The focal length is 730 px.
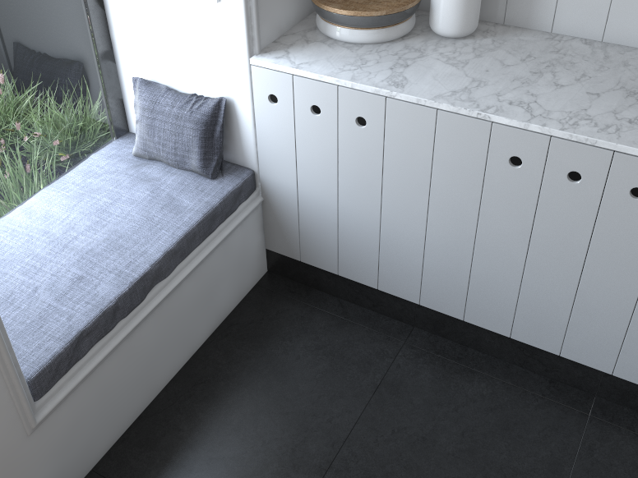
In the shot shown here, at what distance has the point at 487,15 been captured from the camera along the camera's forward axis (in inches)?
92.3

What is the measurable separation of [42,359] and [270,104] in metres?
1.00

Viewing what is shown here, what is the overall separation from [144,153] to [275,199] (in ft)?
1.59

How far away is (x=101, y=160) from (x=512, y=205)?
1.41m

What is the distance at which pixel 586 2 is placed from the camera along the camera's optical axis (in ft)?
7.13

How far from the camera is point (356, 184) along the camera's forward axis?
7.49 feet

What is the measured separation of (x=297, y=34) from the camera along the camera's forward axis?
2.32 meters

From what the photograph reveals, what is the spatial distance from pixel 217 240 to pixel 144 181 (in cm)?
33

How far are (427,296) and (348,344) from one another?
0.32 m

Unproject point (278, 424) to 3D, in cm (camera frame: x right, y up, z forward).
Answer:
(-12, -56, 225)

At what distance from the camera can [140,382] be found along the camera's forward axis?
7.29ft

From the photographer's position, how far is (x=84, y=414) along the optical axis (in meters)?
2.02

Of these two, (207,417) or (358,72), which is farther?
(207,417)

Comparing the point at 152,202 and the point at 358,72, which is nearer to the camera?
the point at 358,72

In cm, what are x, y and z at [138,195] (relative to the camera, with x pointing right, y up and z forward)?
(-59, 14, 235)

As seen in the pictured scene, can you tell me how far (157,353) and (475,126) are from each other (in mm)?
1170

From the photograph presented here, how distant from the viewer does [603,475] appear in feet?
6.92

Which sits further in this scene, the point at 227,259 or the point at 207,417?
the point at 227,259

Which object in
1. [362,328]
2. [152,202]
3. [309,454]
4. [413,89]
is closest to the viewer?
[413,89]

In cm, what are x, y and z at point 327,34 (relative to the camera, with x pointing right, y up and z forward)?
(3, 65, 229)

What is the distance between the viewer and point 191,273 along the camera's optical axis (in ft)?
7.48

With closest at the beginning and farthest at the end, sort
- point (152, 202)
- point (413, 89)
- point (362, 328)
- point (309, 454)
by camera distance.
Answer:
point (413, 89) < point (309, 454) < point (152, 202) < point (362, 328)

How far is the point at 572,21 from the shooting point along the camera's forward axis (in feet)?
7.31
